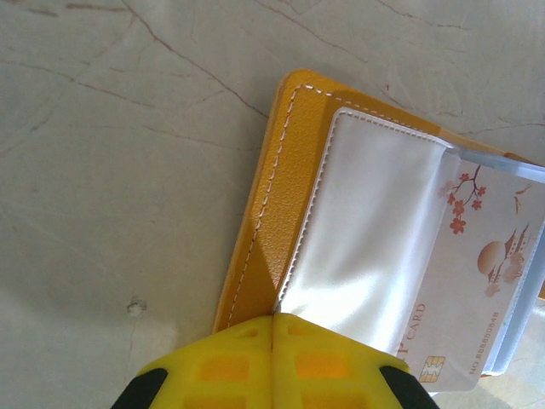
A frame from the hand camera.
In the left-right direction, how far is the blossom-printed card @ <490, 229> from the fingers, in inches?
Close to 3.0in to the right.
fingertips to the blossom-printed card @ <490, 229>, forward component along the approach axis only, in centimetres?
3.2cm.
